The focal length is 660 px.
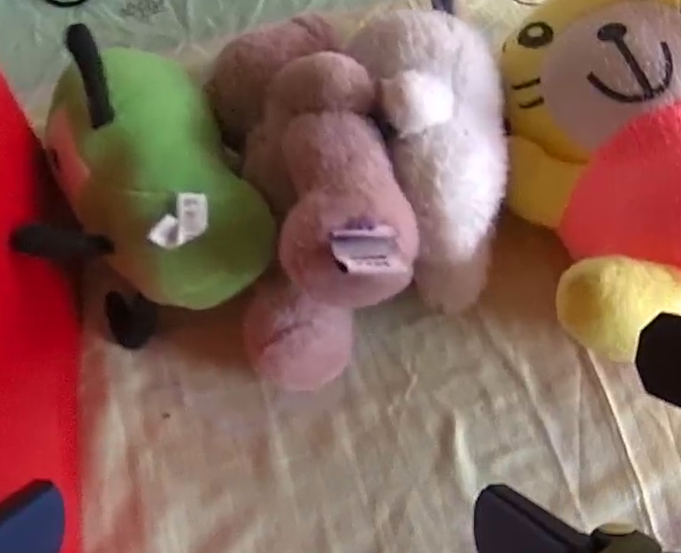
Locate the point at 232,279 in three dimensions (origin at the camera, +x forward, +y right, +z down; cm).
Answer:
(22.3, -3.7, 0.1)

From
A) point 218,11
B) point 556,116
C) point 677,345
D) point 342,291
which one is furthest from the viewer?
point 218,11

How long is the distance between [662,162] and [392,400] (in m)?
0.135

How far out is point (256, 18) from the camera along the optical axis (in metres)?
0.365

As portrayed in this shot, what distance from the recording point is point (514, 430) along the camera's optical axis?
236 millimetres

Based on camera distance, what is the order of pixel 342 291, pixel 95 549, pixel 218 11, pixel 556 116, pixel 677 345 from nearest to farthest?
pixel 677 345, pixel 342 291, pixel 95 549, pixel 556 116, pixel 218 11

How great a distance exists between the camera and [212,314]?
0.876 ft

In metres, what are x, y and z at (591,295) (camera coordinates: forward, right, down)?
(0.196, 0.079, 0.005)

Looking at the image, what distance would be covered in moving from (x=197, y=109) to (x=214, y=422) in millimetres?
120

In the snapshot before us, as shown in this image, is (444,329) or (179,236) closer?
(179,236)

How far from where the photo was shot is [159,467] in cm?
23.5

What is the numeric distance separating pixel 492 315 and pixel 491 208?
60mm

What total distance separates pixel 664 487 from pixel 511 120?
0.516ft

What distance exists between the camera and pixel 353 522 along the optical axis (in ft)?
0.726

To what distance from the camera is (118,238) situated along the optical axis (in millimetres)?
214

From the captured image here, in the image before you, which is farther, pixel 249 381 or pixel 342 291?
pixel 249 381

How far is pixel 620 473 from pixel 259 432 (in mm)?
138

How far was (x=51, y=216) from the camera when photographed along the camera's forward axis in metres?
0.248

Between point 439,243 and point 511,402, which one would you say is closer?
point 439,243

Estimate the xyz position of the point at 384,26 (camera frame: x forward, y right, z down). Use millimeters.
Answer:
(240, 18, -96)

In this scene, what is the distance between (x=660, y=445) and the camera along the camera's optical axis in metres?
0.228

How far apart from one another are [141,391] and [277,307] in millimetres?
72

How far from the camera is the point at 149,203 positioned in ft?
0.686
